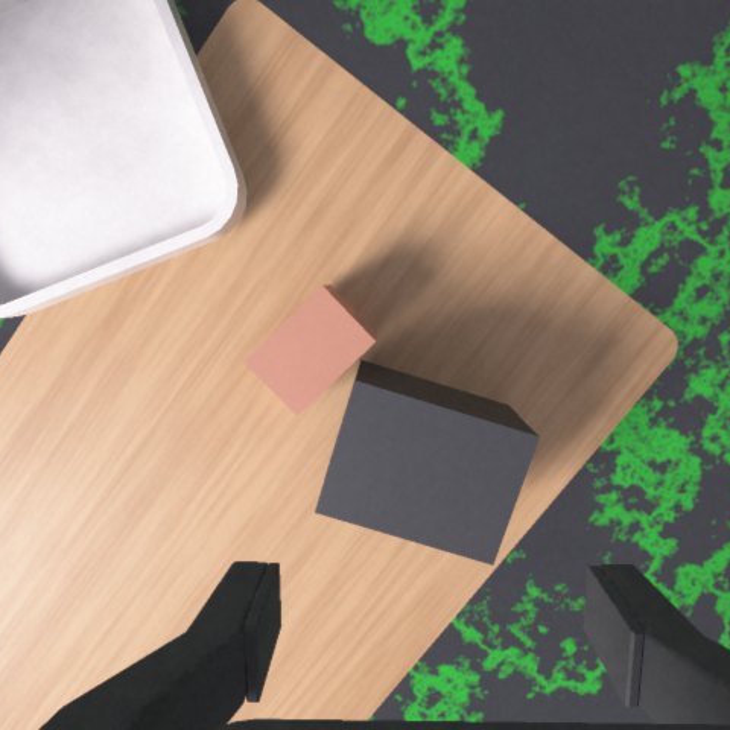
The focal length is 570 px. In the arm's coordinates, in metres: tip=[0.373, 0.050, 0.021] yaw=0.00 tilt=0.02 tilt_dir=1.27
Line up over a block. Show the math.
Block: at (428, 463)
Spot straight below the gripper: (409, 450)
Error right in the picture ≈ 0.007 m
Error up in the picture ≈ -0.005 m
Picture right, in the arm's axes = (cos(yaw), sin(yaw)) = (cos(0.00), sin(0.00)) = (1.000, 0.000)
Picture up, in the arm's axes = (-sin(yaw), cos(yaw)) = (0.000, 1.000)
Move = error right * picture right + error up * picture up = 0.007 * (1.000, 0.000) + (-0.005) * (0.000, 1.000) = (0.007, -0.005) m
Goal = tip + move = (0.373, 0.050) + (0.007, -0.005) = (0.380, 0.045) m
Distance to move = sqrt(0.007^2 + (-0.005)^2) = 0.009 m
Lined up before moving (within 0.02 m)? 0.009 < 0.02, so yes
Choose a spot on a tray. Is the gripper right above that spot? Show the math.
Tray: at (53, 146)
Spot straight below the gripper: (409, 450)
Error right in the picture ≈ -0.161 m
Error up in the picture ≈ 0.125 m
Picture right, in the arm's axes = (cos(yaw), sin(yaw)) = (cos(0.00), sin(0.00)) = (1.000, 0.000)
Picture up, in the arm's axes = (-sin(yaw), cos(yaw)) = (0.000, 1.000)
Move = error right * picture right + error up * picture up = -0.161 * (1.000, 0.000) + 0.125 * (0.000, 1.000) = (-0.161, 0.125) m
Goal = tip + move = (0.373, 0.050) + (-0.161, 0.125) = (0.212, 0.175) m
Distance to move = sqrt((-0.161)^2 + 0.125^2) = 0.204 m
Lined up (within 0.02 m)? 0.204 >= 0.02, so no
